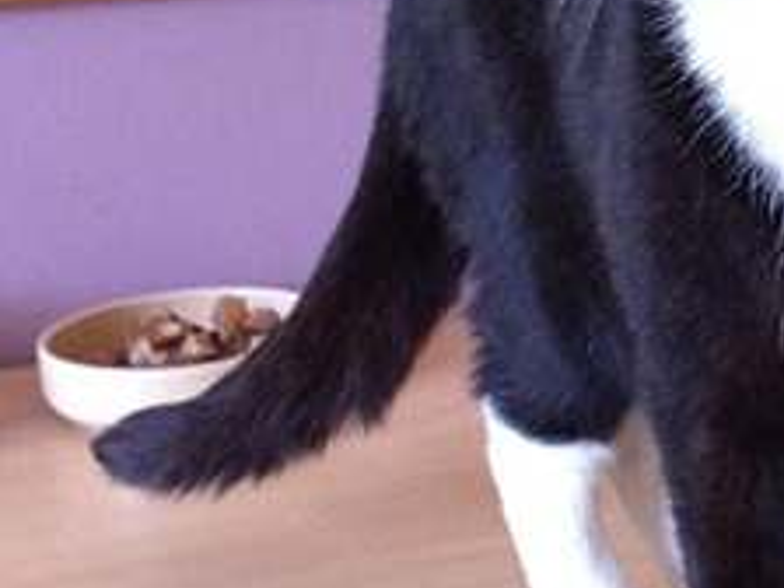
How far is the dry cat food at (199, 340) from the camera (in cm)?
117.6
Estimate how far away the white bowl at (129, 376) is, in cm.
115.1
